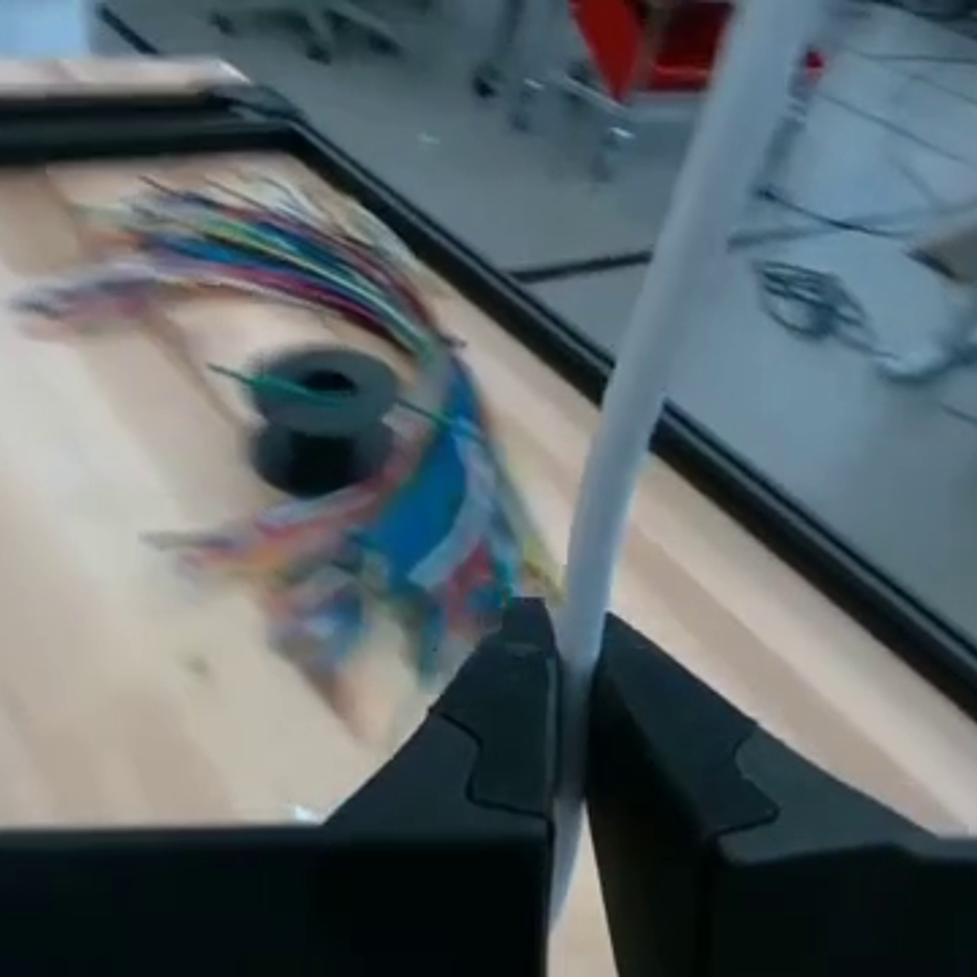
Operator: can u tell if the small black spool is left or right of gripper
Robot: left
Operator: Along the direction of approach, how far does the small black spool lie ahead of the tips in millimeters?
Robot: 255mm
